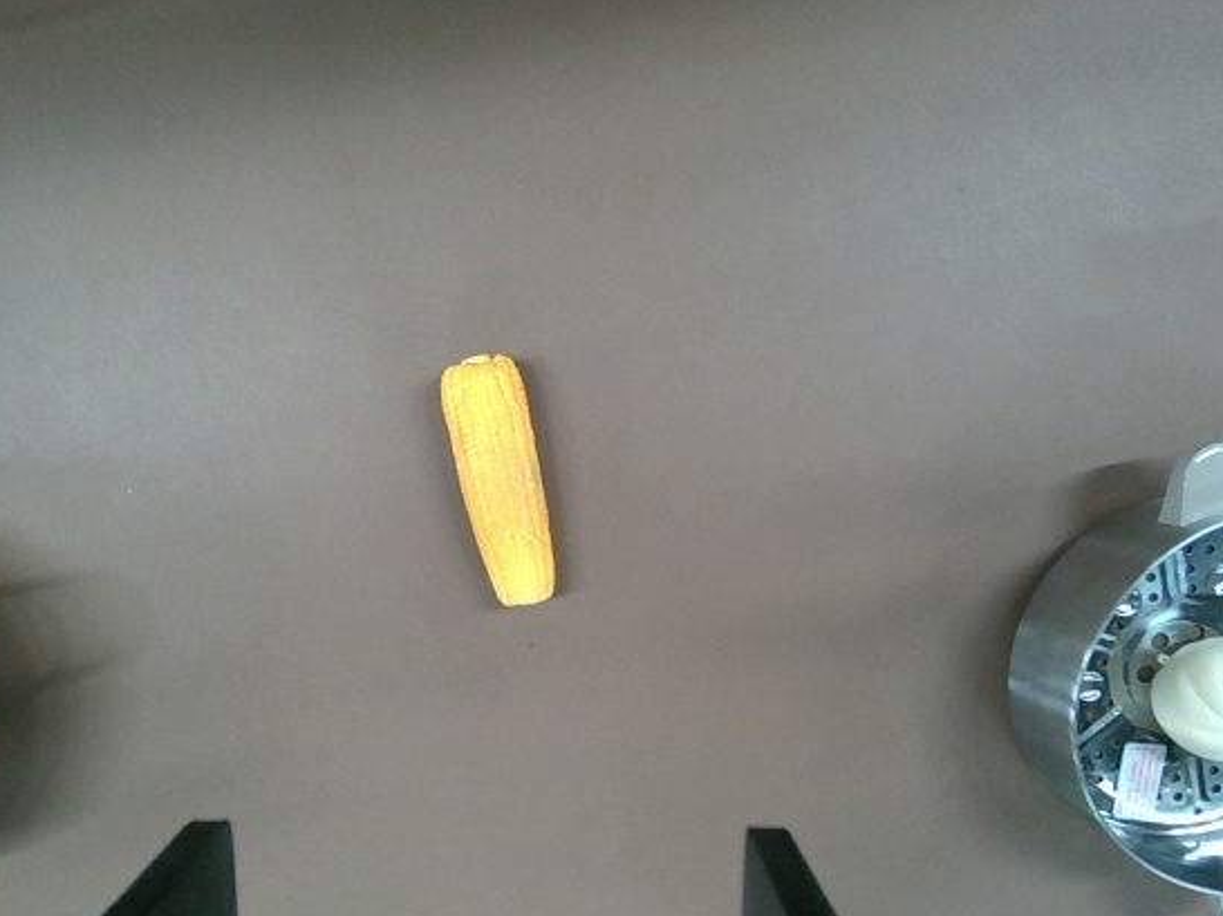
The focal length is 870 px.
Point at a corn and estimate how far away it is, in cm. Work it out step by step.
Pixel: (482, 393)
Opposite edges: (474, 356), (529, 603)
Apparent size = sqrt((529 - 474)**2 + (603 - 356)**2) = 253 px
Actual size ~ 15.5 cm
Distance from the camera = focal length * actual size / apparent size = 870 * 15.5 / 253 = 53.3 cm
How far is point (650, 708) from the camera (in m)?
0.585
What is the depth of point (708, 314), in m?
0.542
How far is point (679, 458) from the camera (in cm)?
55.7
